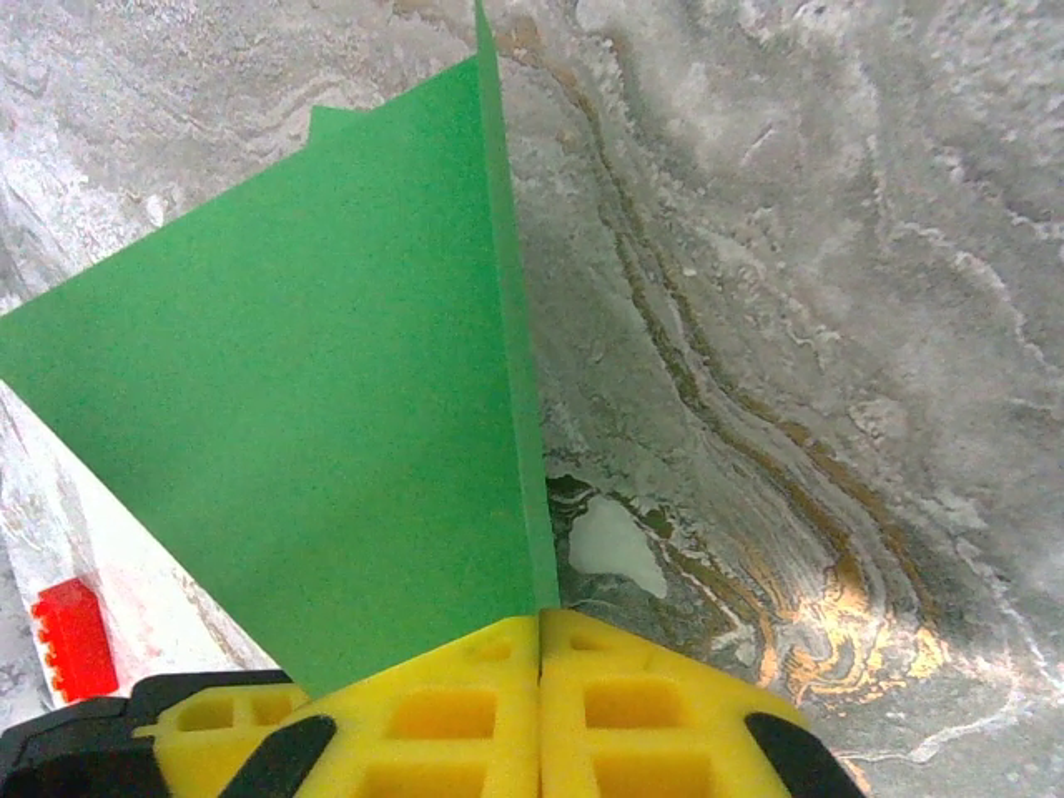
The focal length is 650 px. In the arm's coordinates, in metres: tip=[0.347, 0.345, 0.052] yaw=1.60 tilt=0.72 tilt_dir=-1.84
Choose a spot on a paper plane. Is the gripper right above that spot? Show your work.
Paper plane: pixel (333, 416)
Spot straight below the gripper: (655, 559)
Offset right in the picture ~ -0.030 m
Offset up in the picture ~ 0.032 m
Picture right, in the arm's axes = (cos(yaw), sin(yaw)) = (cos(1.60), sin(1.60)) = (-0.029, 1.000)
Picture up, in the arm's axes = (-sin(yaw), cos(yaw)) = (-1.000, -0.029)
Move = offset right * picture right + offset up * picture up = -0.030 * (-0.029, 1.000) + 0.032 * (-1.000, -0.029) = (-0.031, -0.031) m
Target = tip + move = (0.347, 0.345) + (-0.031, -0.031) = (0.316, 0.314) m
Distance to move = sqrt((-0.031)**2 + (-0.031)**2) = 0.044 m
Lined up (within 0.02 m)? 0.044 >= 0.02, so no
